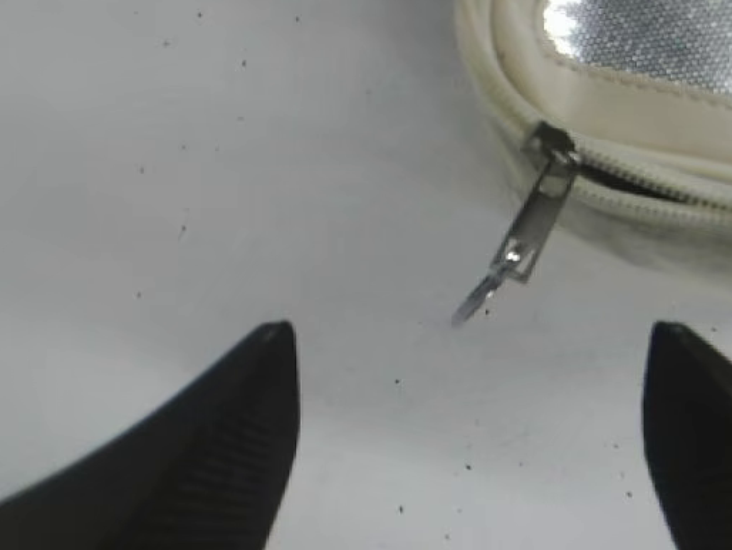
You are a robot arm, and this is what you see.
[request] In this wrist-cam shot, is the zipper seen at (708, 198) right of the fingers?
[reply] yes
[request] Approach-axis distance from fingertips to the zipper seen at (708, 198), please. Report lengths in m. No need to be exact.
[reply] 0.02
